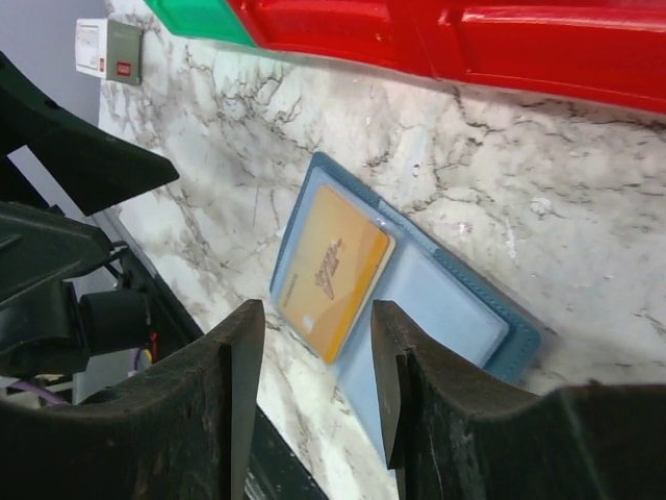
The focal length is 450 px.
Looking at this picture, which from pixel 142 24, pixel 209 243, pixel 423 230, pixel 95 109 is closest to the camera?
pixel 423 230

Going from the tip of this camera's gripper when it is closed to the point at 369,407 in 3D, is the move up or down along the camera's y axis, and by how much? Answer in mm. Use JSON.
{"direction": "down", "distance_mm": 63}

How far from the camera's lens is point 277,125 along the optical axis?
0.287m

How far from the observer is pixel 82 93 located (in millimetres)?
589

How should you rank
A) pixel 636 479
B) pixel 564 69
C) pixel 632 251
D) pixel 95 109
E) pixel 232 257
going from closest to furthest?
1. pixel 636 479
2. pixel 564 69
3. pixel 632 251
4. pixel 232 257
5. pixel 95 109

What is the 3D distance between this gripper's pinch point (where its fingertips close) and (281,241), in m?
0.150

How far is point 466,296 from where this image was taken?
0.597 feet

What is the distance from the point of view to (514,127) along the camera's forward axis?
17.1 cm

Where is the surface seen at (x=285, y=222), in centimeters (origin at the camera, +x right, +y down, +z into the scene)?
(-3.0, -1.8, 28.9)

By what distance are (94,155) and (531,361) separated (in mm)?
245

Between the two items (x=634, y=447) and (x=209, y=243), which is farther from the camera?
(x=209, y=243)

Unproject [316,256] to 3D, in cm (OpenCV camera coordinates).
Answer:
(-0.9, 0.4, 25.1)

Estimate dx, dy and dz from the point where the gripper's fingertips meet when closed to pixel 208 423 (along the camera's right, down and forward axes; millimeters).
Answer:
(-18, 13, -66)

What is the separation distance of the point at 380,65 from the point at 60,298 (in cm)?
35.6

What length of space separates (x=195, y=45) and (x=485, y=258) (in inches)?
11.91

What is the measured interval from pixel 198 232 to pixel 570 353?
0.308m

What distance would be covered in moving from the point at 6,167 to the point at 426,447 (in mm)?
283

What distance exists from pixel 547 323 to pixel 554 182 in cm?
5.2

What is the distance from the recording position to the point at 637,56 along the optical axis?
105 mm

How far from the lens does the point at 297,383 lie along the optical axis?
0.293 meters

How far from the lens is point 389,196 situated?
221mm

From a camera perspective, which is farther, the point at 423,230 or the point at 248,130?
the point at 248,130

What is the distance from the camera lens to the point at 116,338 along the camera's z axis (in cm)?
43.5

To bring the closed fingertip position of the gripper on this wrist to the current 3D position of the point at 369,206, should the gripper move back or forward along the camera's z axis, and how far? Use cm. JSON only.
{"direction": "forward", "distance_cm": 7.3}

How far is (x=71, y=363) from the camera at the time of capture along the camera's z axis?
1.314ft

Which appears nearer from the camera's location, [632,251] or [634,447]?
[634,447]

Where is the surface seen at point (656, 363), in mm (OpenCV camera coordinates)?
(103, 36, 141)
